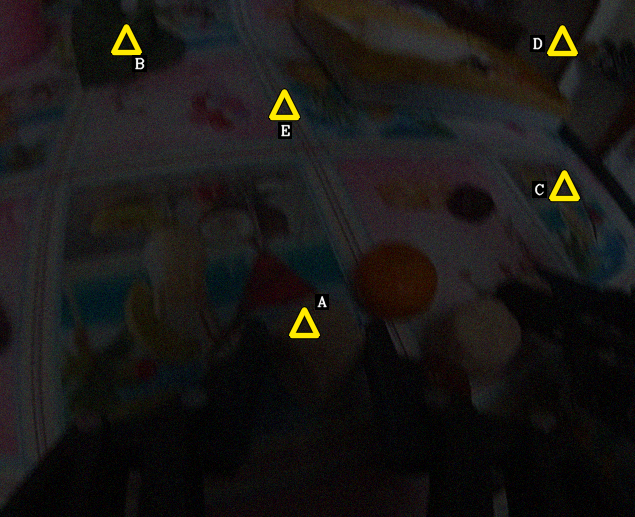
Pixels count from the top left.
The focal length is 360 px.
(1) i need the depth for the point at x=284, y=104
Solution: 9.0 inches
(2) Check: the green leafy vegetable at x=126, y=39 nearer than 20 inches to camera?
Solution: yes
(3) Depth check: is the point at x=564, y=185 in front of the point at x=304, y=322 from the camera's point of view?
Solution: no
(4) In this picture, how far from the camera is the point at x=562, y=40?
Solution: 40.2 inches
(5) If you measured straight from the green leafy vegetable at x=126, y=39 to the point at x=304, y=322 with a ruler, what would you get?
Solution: 10.1 inches
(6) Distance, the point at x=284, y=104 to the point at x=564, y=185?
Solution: 10.1 inches
